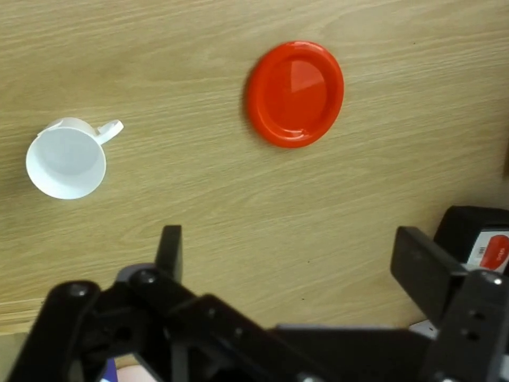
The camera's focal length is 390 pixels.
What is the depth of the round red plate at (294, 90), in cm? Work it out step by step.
Real size: about 12.8 cm
Edges: (295, 41), (295, 147)
Apparent size = 147 - 41 = 106 px
Distance = focal length * real size / apparent size = 390 * 12.8 / 106 = 47.1 cm
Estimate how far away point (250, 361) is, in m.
0.076
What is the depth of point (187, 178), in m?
0.490
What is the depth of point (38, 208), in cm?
45.0
